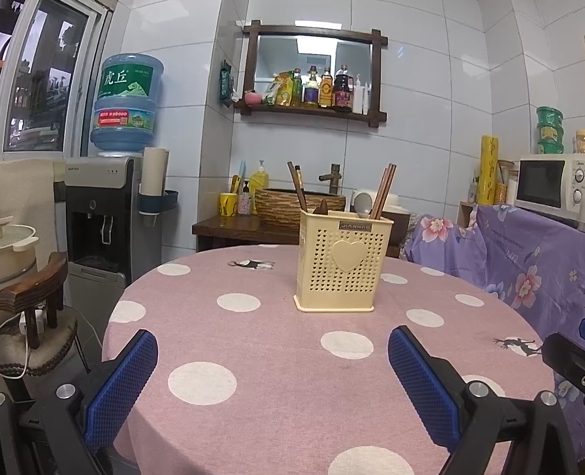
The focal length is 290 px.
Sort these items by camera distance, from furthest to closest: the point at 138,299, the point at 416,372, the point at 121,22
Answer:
1. the point at 121,22
2. the point at 138,299
3. the point at 416,372

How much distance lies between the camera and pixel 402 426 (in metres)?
0.213

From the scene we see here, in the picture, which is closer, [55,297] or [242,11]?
[55,297]

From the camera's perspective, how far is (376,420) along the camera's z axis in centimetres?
22.2

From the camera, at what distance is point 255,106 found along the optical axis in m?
1.319

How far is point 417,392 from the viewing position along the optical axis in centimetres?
8.3

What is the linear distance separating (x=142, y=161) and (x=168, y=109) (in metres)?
0.302

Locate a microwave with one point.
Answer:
(554, 184)

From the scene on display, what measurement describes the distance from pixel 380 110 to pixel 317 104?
0.342 m

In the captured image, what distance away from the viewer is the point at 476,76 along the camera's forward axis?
4.105 feet

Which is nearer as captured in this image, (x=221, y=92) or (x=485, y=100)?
(x=221, y=92)

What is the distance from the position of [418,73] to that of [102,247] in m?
1.735

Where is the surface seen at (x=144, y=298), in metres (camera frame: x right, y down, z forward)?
(-0.239, 0.098, 0.416)

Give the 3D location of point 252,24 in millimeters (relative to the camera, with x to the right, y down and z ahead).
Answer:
(-197, -1184, 1259)

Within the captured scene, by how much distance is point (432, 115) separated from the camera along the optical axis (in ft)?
4.386

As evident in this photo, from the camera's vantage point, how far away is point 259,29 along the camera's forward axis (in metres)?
1.263

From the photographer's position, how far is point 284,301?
1.558 feet

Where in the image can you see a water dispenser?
(108, 215)

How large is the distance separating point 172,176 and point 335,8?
1300mm
